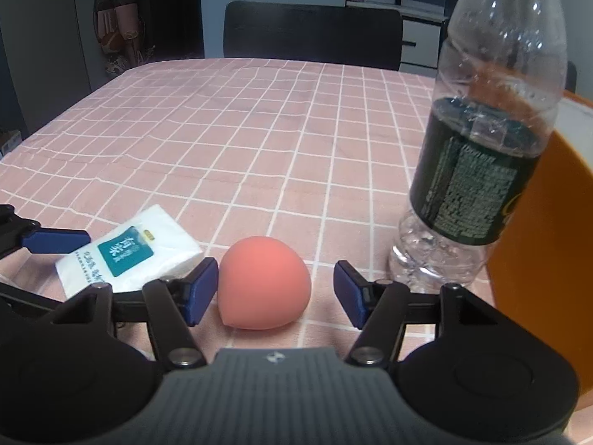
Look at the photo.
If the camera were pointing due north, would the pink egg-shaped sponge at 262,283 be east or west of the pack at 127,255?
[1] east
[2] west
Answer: 1
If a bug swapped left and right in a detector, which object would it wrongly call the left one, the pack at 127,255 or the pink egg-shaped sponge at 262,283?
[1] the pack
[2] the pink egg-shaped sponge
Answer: 2
